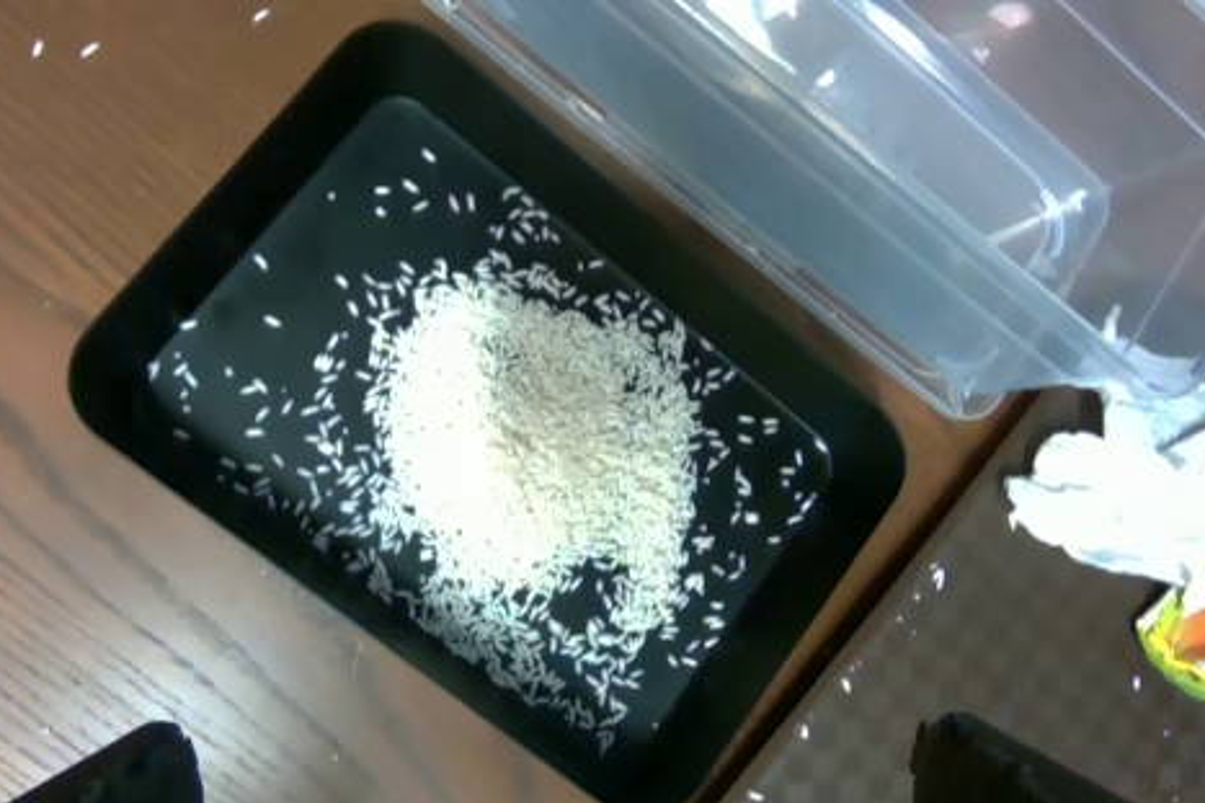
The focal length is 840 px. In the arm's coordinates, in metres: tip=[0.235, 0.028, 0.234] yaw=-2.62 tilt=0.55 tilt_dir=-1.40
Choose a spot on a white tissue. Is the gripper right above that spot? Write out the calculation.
White tissue: at (1154, 499)
Spot straight below the gripper: (421, 583)
Error right in the image ≈ 0.321 m
Error up in the image ≈ 0.036 m
Image right, in the arm's axes = (cos(yaw), sin(yaw)) = (cos(-2.62), sin(-2.62)) = (-0.867, -0.498)
Image up, in the arm's axes = (-sin(yaw), cos(yaw)) = (0.498, -0.867)
Move = error right × image right + error up × image up = 0.321 × (-0.867, -0.498) + 0.036 × (0.498, -0.867) = (-0.260, -0.191) m
Target = tip + move = (0.235, 0.028) + (-0.260, -0.191) = (-0.025, -0.163) m
Distance to move = √((-0.260)² + (-0.191)²) = 0.323 m
Lined up (within 0.02 m)? 0.323 ≥ 0.02, so no
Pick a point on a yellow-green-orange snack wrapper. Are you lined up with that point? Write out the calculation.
Yellow-green-orange snack wrapper: at (1201, 644)
Spot straight below the gripper: (421, 583)
Error right in the image ≈ 0.354 m
Error up in the image ≈ -0.030 m
Image right, in the arm's axes = (cos(yaw), sin(yaw)) = (cos(-2.62), sin(-2.62)) = (-0.867, -0.498)
Image up, in the arm's axes = (-sin(yaw), cos(yaw)) = (0.498, -0.867)
Move = error right × image right + error up × image up = 0.354 × (-0.867, -0.498) + (-0.030) × (0.498, -0.867) = (-0.322, -0.150) m
Target = tip + move = (0.235, 0.028) + (-0.322, -0.150) = (-0.087, -0.122) m
Distance to move = √((-0.322)² + (-0.150)²) = 0.355 m
Lined up (within 0.02 m)? 0.355 ≥ 0.02, so no
